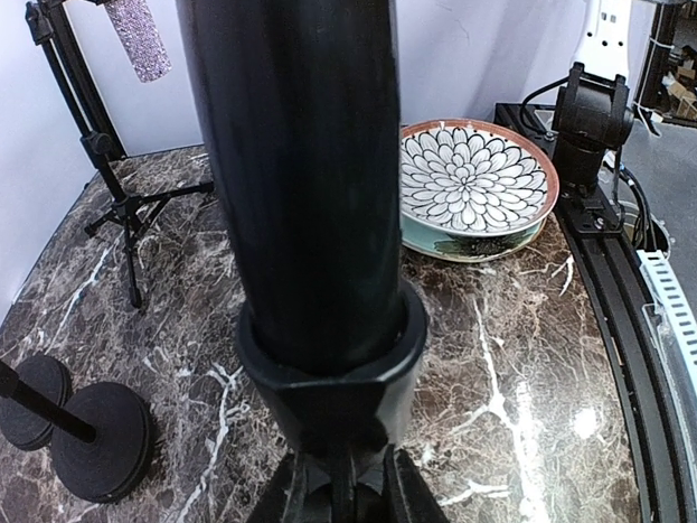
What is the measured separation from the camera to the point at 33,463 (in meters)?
0.25

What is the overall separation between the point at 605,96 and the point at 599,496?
35.9cm

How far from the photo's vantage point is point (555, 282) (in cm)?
33.6

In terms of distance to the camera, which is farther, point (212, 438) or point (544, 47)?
point (544, 47)

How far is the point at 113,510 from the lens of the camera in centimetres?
22.7

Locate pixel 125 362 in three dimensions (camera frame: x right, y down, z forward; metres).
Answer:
(-0.217, 0.098, 0.322)

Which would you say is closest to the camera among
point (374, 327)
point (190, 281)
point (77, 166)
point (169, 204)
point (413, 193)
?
point (374, 327)

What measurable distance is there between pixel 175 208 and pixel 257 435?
32.8 cm

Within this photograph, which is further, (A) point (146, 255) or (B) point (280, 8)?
(A) point (146, 255)

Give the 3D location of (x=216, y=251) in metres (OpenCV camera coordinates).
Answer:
(-0.146, -0.011, 0.410)

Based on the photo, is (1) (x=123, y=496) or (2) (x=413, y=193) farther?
(2) (x=413, y=193)

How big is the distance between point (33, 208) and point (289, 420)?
0.62m

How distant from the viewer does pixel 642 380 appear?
256mm

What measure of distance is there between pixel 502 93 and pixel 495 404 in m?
0.51

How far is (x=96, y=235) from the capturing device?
0.46m

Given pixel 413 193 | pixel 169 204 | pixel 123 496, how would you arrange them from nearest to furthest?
1. pixel 123 496
2. pixel 413 193
3. pixel 169 204

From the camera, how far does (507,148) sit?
428 mm

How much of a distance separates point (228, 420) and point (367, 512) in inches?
9.88

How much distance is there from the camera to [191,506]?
233mm

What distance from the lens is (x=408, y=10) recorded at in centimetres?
47.6

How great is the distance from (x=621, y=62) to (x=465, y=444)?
38.2 cm

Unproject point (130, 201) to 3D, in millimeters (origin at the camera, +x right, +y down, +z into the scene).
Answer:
(-253, -71, 393)

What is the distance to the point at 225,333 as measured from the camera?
1.108ft
